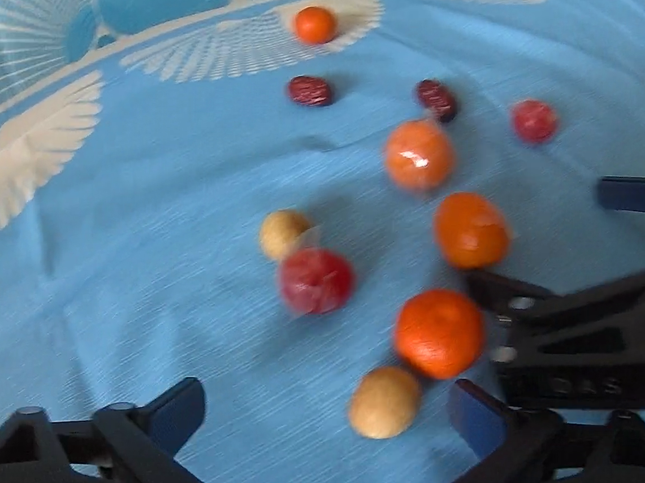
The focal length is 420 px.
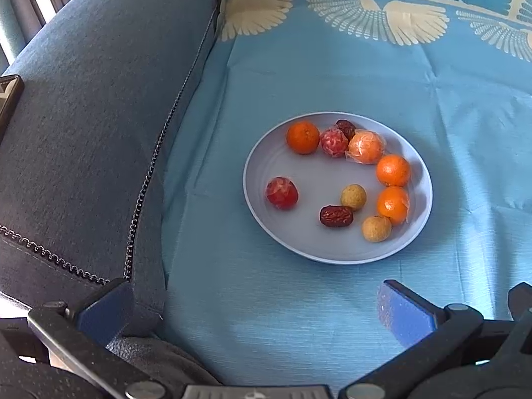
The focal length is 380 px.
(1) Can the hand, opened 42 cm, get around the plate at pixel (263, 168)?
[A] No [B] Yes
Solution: B
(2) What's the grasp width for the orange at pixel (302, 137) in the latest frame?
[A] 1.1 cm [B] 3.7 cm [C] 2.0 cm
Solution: B
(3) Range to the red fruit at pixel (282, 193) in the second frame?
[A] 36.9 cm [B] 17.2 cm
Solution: A
